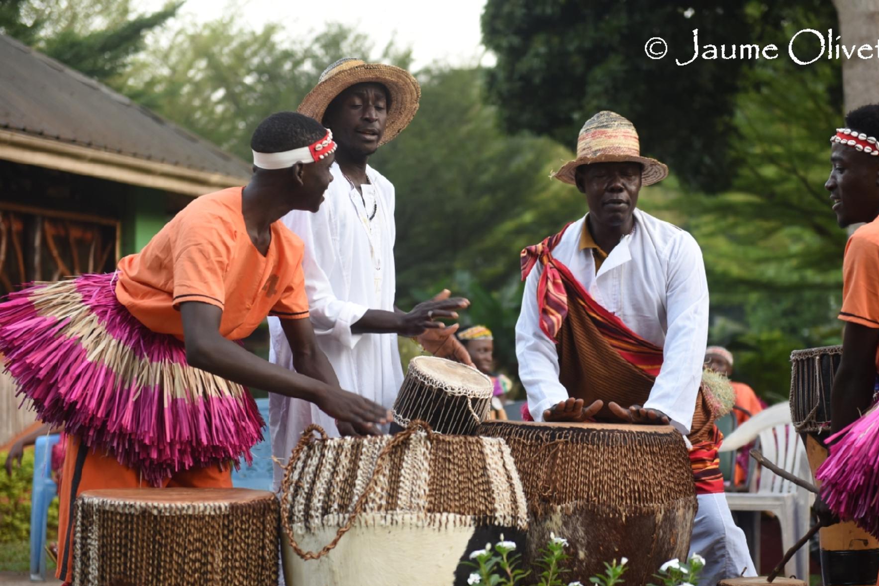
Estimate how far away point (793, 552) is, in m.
8.148
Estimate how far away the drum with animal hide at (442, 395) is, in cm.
755.9
